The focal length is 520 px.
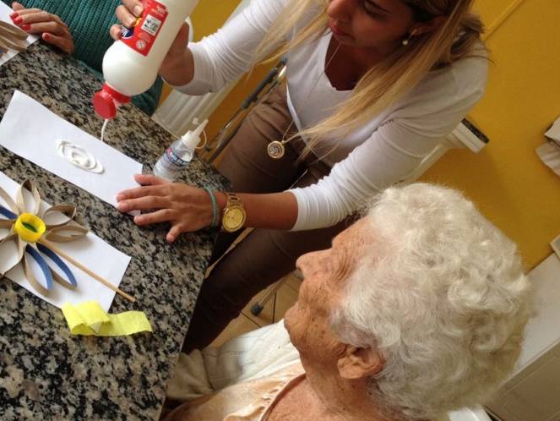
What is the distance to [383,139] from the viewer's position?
1142 millimetres

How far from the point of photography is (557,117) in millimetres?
2486

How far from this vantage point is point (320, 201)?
1.19m

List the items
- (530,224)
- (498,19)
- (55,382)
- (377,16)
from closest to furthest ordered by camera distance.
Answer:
(55,382)
(377,16)
(498,19)
(530,224)

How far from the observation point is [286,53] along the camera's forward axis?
50.4 inches

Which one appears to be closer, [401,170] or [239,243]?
[401,170]

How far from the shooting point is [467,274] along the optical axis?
690mm

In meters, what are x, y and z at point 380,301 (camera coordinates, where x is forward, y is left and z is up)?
(0.73, -0.14, -0.12)

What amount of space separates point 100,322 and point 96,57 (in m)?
0.82

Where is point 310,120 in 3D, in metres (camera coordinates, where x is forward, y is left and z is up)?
(1.33, -0.08, 0.23)

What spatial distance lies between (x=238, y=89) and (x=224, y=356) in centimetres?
162

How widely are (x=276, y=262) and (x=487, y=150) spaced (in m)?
1.61

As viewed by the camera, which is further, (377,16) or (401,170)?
(401,170)

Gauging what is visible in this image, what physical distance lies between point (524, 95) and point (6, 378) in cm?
245

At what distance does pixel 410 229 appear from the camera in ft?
2.44

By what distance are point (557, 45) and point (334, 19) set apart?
5.81 ft

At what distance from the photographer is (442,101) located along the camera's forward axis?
110 centimetres

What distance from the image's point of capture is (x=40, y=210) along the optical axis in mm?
772

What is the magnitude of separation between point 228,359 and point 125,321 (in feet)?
1.30

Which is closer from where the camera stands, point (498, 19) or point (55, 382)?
point (55, 382)

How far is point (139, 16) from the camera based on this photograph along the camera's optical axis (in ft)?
2.88

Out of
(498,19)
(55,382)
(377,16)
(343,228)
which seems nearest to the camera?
(55,382)

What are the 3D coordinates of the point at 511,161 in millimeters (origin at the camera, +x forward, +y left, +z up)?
(2569, -1121, 236)
